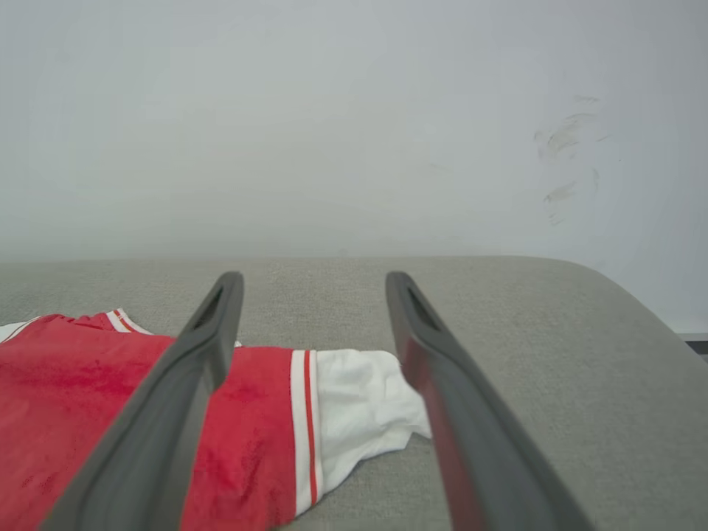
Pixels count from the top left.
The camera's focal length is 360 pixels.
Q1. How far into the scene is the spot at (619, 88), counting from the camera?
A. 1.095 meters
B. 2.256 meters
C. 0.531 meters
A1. C.

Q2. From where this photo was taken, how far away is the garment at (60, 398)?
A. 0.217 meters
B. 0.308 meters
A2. A.

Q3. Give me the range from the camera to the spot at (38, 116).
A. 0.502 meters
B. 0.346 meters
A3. A.

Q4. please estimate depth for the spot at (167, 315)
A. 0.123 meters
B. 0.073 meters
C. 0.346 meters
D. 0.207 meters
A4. C.

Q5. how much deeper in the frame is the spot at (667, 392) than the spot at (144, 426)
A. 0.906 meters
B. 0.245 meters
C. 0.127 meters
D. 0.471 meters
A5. B.

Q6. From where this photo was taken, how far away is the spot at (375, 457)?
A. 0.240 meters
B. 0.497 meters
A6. A.

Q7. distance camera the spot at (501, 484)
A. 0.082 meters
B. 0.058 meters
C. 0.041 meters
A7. B.

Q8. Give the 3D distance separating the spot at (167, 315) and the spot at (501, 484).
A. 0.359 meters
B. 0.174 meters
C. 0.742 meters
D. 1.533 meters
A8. A.

